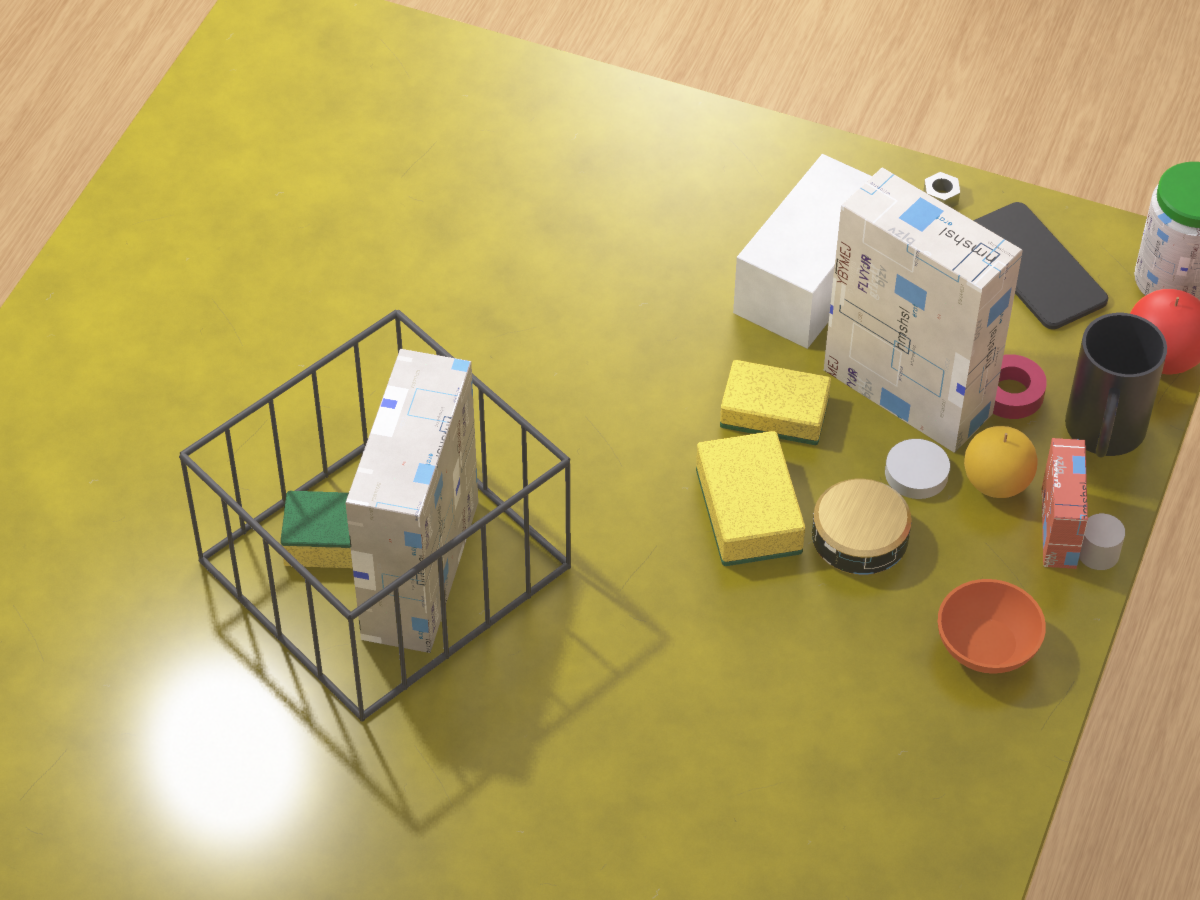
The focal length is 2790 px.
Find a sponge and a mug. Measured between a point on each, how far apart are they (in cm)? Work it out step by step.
Sponge: pixel (750, 498), depth ≈ 243.0 cm
Mug: pixel (1115, 383), depth ≈ 243.1 cm
Offset across the image ≈ 33.4 cm
Depth offset = 243.1 - 243.0 = 0.1 cm
Distance = √(offset across the image² + depth offset²) = √(33.4² + 0.1²) = 33.4 cm
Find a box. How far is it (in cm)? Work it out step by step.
Pixel: (796, 255)
Edges: (765, 327), (840, 162)
Size in the image = √((840 - 765)² + (327 - 162)²) = 181 px
True size ≈ 17.4 cm
Distance from the camera = focal length · true size / size in the image = 2790 · 17.4 / 181 = 268.2 cm
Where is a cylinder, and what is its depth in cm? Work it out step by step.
Pixel: (1102, 542)
Edges: (1095, 569), (1109, 515)
Size in the image = √((1109 - 1095)² + (569 - 515)²) = 56 px
True size ≈ 4.9 cm
Distance from the camera = focal length · true size / size in the image = 2790 · 4.9 / 56 = 244.1 cm
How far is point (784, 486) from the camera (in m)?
2.438
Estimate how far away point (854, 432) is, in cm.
252.5
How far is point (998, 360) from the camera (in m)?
2.469
